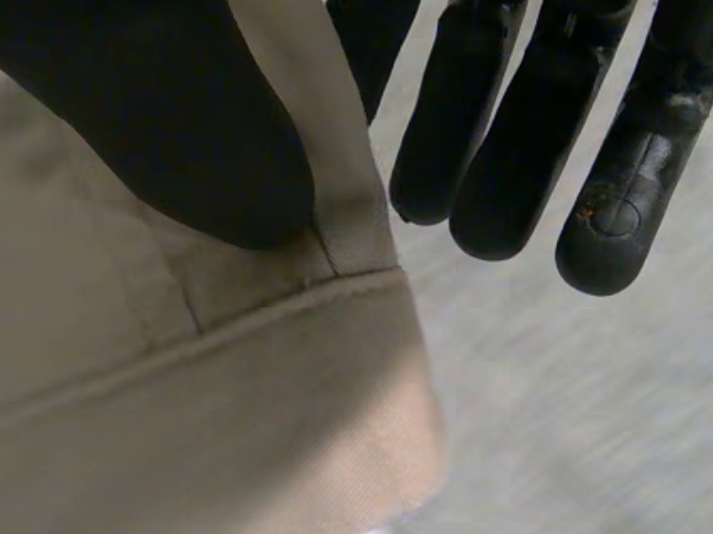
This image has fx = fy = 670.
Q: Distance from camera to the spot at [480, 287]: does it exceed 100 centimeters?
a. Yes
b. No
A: b
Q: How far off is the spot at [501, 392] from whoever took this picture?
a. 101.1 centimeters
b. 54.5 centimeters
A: b
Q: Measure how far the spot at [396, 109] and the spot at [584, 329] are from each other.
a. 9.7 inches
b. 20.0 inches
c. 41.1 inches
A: a
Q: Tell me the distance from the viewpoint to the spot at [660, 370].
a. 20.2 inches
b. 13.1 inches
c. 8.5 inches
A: a
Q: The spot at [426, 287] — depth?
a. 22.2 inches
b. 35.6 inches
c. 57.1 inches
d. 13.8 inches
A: a
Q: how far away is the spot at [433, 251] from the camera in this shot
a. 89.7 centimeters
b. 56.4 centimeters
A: b
